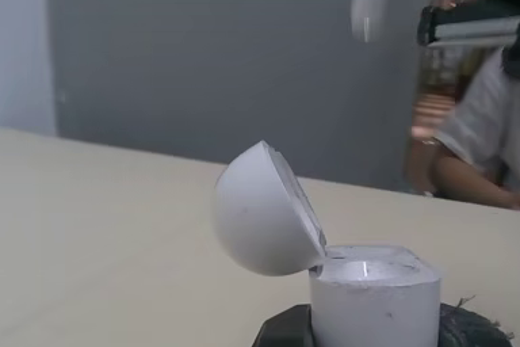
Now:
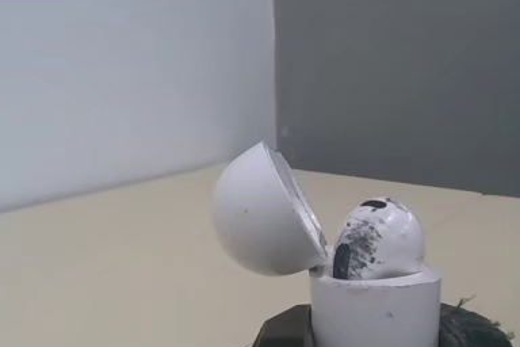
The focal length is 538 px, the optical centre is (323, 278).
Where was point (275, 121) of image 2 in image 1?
[53, 87]
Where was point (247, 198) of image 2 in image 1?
moved
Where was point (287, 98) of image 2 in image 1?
[67, 62]
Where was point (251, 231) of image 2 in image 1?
moved
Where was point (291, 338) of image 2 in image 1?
on the gripper
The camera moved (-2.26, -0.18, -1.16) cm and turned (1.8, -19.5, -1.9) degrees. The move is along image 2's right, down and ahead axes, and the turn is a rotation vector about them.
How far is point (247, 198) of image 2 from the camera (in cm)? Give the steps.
Match in image 1: it moved, so can't triangulate
Depth ≈ 7.7 cm
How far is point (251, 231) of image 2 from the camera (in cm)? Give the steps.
Match in image 1: it moved, so can't triangulate
Depth ≈ 7.8 cm
